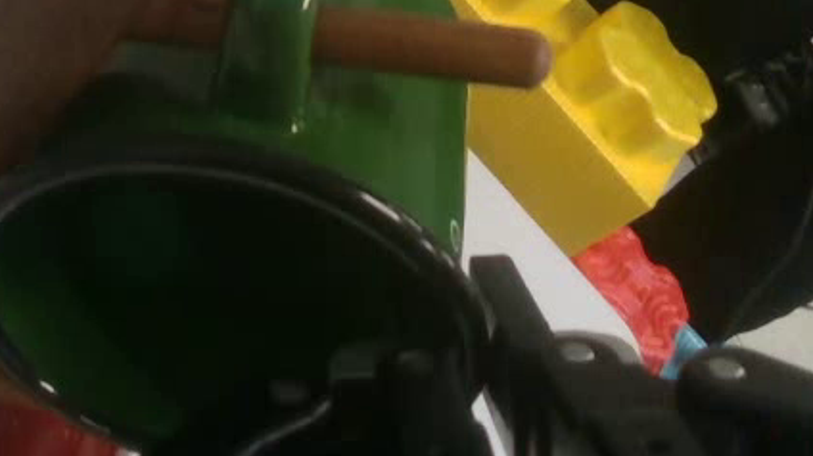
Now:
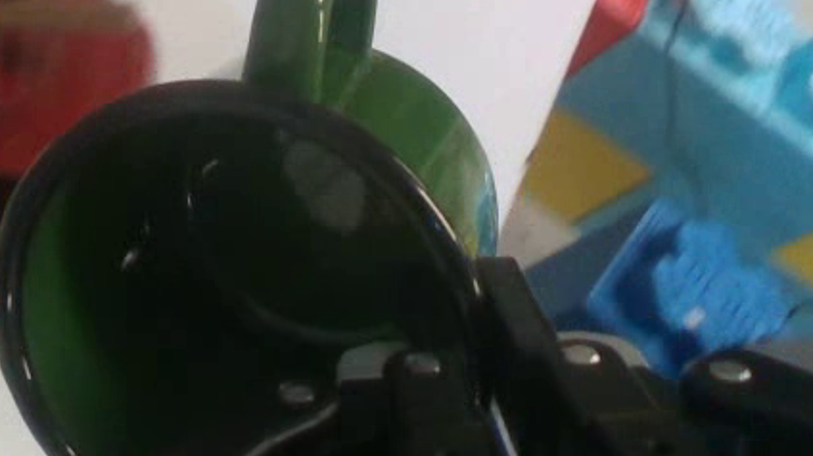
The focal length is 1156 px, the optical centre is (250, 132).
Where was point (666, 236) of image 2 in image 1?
out of view
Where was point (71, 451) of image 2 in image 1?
out of view
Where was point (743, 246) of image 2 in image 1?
out of view
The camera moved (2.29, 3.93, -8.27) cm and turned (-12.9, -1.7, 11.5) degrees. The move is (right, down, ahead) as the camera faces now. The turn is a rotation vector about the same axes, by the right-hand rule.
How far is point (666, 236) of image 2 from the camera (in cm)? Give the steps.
In image 1: out of view, so can't triangulate
Estimated depth ~ 97.7 cm
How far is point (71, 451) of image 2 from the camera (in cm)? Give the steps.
In image 1: out of view, so can't triangulate
Estimated depth ~ 20.4 cm
